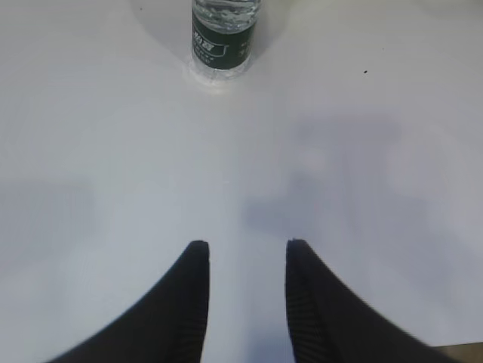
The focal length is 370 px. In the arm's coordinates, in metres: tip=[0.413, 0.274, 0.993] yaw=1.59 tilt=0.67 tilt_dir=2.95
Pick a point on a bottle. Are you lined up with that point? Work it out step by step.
Bottle: at (223, 23)
Spot straight below the gripper: (203, 273)
Error right in the image ~ 0.003 m
Error up in the image ~ 0.194 m
Image right, in the arm's axes = (cos(yaw), sin(yaw)) = (cos(1.59), sin(1.59)) = (-0.019, 1.000)
Image up, in the arm's axes = (-sin(yaw), cos(yaw)) = (-1.000, -0.019)
Move = error right * image right + error up * image up = 0.003 * (-0.019, 1.000) + 0.194 * (-1.000, -0.019) = (-0.194, -0.001) m
Target = tip + move = (0.413, 0.274) + (-0.194, -0.001) = (0.219, 0.273) m
Distance to move = sqrt((-0.194)**2 + (-0.001)**2) = 0.194 m
Lined up (within 0.02 m)? 0.194 >= 0.02, so no
